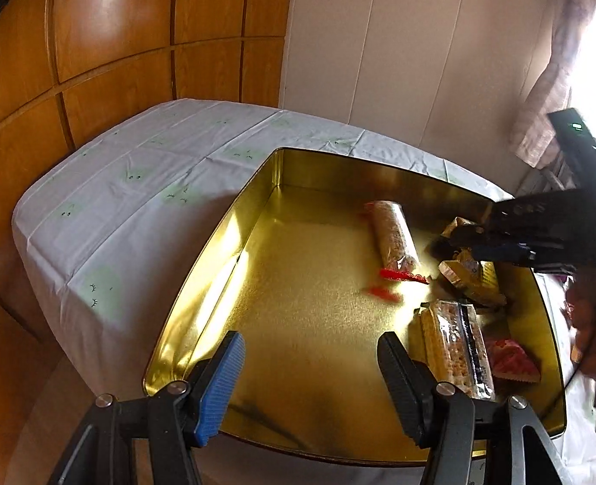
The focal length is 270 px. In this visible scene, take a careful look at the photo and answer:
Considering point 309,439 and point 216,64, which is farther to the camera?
point 216,64

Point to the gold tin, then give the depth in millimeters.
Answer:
[209,266], 178 millimeters

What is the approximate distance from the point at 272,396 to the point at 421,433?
0.12 m

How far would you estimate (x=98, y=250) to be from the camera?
221 millimetres

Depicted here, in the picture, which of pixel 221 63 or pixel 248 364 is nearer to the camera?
pixel 248 364

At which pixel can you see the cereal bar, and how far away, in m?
[392, 236], 0.229 m

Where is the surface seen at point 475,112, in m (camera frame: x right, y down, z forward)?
(0.831, -0.644, 0.942)

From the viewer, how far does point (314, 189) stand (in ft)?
1.02

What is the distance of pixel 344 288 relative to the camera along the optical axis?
21.5 cm

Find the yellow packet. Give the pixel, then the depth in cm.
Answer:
[472,275], 20.4 cm

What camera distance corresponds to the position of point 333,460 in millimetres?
85

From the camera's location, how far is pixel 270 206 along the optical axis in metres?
0.28

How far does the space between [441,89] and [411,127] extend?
26.5 centimetres

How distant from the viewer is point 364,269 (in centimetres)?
23.2

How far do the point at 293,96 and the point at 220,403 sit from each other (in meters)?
1.52

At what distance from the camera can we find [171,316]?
133 mm

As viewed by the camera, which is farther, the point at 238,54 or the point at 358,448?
the point at 238,54

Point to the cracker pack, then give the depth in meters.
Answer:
(454, 348), 0.157 meters

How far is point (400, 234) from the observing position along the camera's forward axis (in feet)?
0.75

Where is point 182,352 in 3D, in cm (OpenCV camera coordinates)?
(-7.7, 7.1, 15.3)

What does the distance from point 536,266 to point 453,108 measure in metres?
1.19
